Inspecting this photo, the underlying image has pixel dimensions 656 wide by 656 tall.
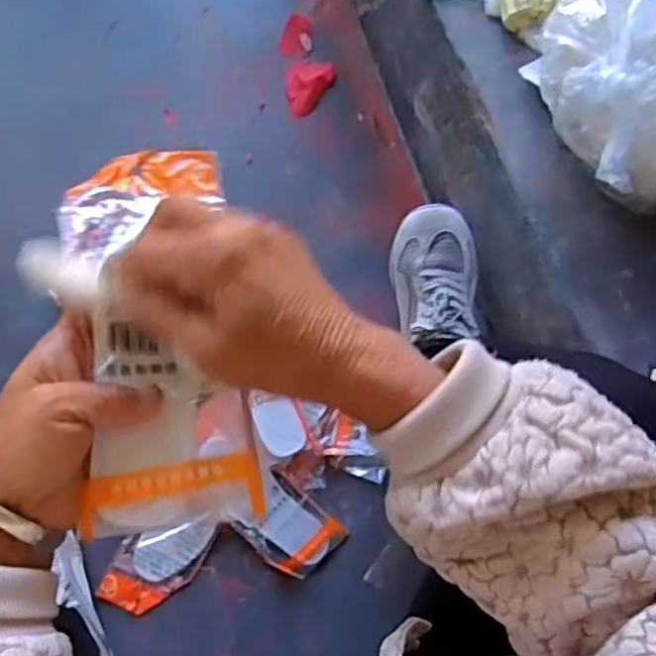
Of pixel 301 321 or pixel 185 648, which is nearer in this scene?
pixel 301 321

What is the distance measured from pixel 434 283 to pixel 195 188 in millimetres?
373

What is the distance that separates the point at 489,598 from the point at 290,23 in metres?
0.840

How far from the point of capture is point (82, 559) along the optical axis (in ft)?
2.171

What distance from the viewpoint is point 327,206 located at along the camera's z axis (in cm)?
85.1

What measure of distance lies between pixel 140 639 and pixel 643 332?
1.948ft

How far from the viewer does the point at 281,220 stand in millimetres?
862

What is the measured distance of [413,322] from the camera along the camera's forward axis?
0.721 metres

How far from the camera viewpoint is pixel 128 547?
691 millimetres

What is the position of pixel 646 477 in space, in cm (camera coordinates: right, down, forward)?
(12.4, 6.0, 26.8)

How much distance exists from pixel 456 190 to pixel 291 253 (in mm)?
543

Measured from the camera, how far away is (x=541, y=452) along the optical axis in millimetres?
267

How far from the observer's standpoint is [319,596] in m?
0.709

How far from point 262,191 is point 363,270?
15.9cm

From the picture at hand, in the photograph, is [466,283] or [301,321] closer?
[301,321]

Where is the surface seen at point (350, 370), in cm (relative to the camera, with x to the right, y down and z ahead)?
(0.9, 1.9, 28.2)

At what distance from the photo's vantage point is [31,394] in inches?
11.15

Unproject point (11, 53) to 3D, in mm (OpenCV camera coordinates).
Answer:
(-405, -343, 876)

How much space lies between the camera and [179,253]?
0.940 ft

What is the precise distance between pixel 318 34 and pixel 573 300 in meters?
0.507
